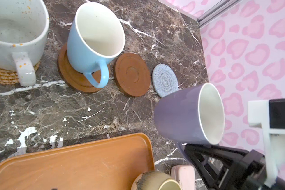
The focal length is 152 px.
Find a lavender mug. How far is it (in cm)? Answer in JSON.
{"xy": [182, 114], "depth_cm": 22.2}
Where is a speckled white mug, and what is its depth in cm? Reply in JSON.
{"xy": [0, 23], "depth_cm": 24.4}
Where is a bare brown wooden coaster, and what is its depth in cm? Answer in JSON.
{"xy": [132, 74], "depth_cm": 39.1}
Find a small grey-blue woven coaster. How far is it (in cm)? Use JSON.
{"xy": [164, 80], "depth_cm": 45.9}
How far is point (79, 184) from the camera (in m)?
0.285
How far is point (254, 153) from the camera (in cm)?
21.3
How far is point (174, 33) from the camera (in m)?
0.539
